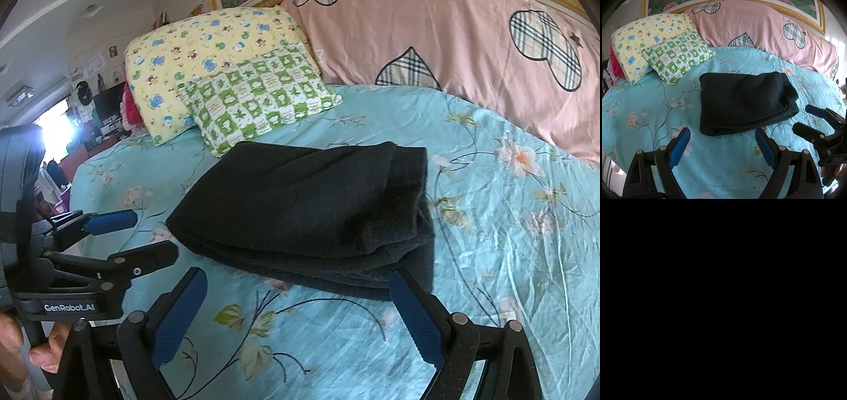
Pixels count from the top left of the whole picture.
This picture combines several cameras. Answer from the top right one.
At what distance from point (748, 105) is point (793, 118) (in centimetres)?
16.8

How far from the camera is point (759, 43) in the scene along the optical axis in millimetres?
464

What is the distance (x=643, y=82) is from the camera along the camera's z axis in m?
0.318

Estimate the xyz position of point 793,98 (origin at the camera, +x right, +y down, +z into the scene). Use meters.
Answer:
(0.172, -0.011, 0.180)

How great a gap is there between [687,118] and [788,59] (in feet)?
2.221

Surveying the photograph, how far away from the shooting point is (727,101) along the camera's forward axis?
0.177 metres

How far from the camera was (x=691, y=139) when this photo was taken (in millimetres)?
176

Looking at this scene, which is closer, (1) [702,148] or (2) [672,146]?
(2) [672,146]

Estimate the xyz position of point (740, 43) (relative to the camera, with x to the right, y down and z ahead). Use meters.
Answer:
(0.113, -0.374, 0.504)

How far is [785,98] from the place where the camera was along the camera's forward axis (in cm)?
18.8

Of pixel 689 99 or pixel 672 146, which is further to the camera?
pixel 689 99

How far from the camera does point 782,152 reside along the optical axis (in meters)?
0.061

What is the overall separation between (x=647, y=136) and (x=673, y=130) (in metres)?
0.078

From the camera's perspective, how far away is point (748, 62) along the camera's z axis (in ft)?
1.466

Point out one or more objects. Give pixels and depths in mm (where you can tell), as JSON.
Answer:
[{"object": "yellow cartoon pillow", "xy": [642, 41]}, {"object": "dark pants", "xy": [744, 101], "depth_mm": 178}, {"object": "green checked pillow", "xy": [678, 55], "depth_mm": 347}, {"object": "turquoise flowered bedsheet", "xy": [648, 107], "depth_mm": 229}]

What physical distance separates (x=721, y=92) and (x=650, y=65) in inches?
13.87

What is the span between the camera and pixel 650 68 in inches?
12.76

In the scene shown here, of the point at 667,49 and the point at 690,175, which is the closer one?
the point at 690,175
